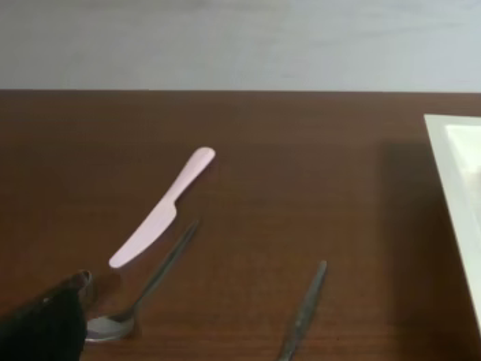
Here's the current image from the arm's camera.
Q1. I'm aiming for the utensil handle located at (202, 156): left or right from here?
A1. Left, as far as I can tell.

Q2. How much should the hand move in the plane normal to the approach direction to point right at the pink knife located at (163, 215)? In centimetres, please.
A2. To line the gripper up with the pink knife located at (163, 215) in its own frame, it should move 11.5cm to the left and 14.6cm down.

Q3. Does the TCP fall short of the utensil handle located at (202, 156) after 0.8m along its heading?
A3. no

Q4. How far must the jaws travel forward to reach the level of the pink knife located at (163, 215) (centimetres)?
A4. Roughly 24.6cm ahead of the tips.

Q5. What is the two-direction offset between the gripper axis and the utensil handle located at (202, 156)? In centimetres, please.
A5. It's 9.7cm to the left and 13.5cm down in the gripper's frame.

